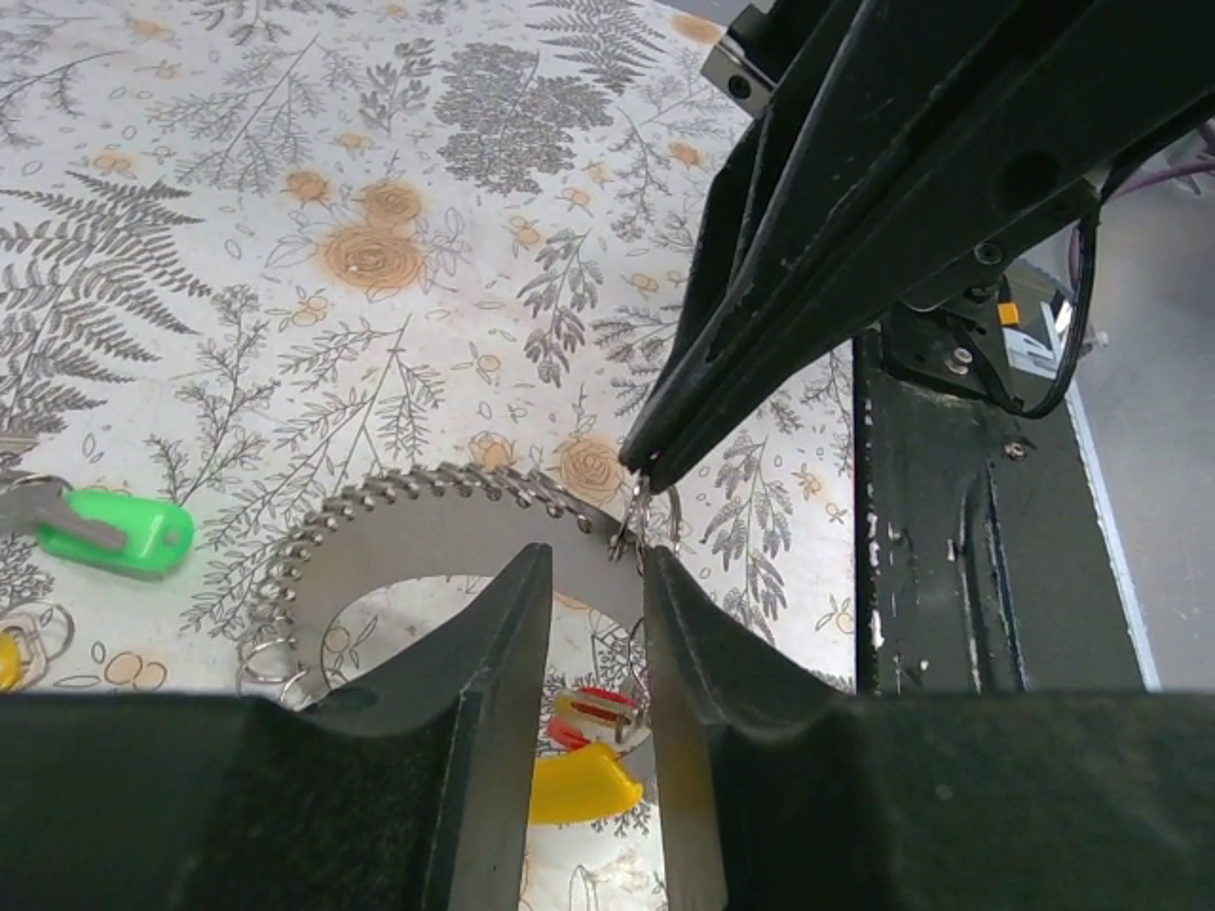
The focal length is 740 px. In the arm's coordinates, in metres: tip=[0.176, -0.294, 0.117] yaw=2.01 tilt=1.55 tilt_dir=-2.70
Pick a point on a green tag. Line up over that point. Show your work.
Green tag: pixel (158, 526)
Going straight down, the gripper lands at: (517, 727)
Offset right in the image ≈ -0.117 m
Offset up in the image ≈ 0.046 m
Image right, in the arm's axes = (cos(yaw), sin(yaw)) = (cos(2.01), sin(2.01)) = (-0.425, 0.905)
Image up, in the arm's axes = (-sin(yaw), cos(yaw)) = (-0.905, -0.425)
Move = offset right · image right + offset up · image up = -0.117 · (-0.425, 0.905) + 0.046 · (-0.905, -0.425) = (0.008, -0.125) m
Target = tip + move = (0.176, -0.294) + (0.008, -0.125) = (0.184, -0.419) m
Length of the move = √(0.008² + (-0.125)²) = 0.125 m
Lined up before moving (within 0.02 m)? 0.125 ≥ 0.02, so no
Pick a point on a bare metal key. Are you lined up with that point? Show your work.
Bare metal key: pixel (31, 503)
Going straight down, the gripper lands at: (517, 727)
Offset right in the image ≈ -0.155 m
Offset up in the image ≈ 0.051 m
Image right, in the arm's axes = (cos(yaw), sin(yaw)) = (cos(2.01), sin(2.01)) = (-0.425, 0.905)
Image up, in the arm's axes = (-sin(yaw), cos(yaw)) = (-0.905, -0.425)
Move = offset right · image right + offset up · image up = -0.155 · (-0.425, 0.905) + 0.051 · (-0.905, -0.425) = (0.020, -0.162) m
Target = tip + move = (0.176, -0.294) + (0.020, -0.162) = (0.196, -0.456) m
Length of the move = √(0.020² + (-0.162)²) = 0.163 m
Lined up (within 0.02 m)? 0.163 ≥ 0.02, so no
